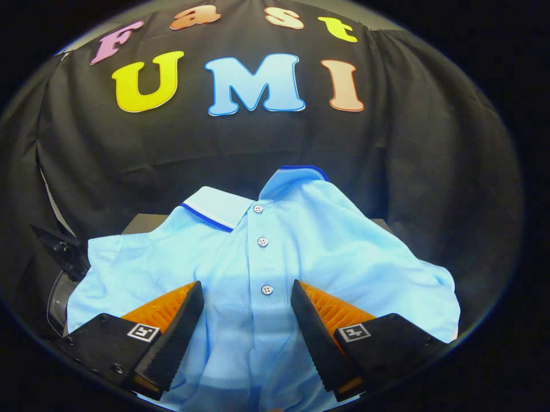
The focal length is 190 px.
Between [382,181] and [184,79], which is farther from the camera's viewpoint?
[382,181]

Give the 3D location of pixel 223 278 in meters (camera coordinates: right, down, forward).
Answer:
(-0.043, 0.071, 0.144)

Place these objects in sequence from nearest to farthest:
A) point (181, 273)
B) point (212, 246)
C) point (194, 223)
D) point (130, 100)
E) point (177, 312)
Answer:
point (177, 312) < point (181, 273) < point (212, 246) < point (194, 223) < point (130, 100)

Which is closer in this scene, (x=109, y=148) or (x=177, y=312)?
(x=177, y=312)

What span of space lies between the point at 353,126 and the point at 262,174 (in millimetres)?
443

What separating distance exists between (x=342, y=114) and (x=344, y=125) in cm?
4.9

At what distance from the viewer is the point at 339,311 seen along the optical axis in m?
0.095

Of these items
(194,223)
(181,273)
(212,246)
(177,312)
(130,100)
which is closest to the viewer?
(177,312)

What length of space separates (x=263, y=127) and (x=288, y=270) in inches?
24.66

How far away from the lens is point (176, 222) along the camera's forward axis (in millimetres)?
203

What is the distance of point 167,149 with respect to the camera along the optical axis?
61.5 cm

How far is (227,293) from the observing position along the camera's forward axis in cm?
13.2

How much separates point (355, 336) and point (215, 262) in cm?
13.7

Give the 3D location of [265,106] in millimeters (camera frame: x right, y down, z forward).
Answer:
(-23, -419, 595)

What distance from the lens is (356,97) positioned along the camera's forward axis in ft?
1.926

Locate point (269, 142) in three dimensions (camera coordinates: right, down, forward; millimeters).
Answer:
(-15, -274, 667)

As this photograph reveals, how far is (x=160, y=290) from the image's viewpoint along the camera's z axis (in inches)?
4.82

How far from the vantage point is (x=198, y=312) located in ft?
0.357

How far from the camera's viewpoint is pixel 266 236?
18.3 centimetres

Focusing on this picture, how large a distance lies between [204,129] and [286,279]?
0.676 metres

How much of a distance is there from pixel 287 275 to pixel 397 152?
2.552ft

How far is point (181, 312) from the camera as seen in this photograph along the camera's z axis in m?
0.084

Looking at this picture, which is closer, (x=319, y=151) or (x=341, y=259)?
(x=341, y=259)
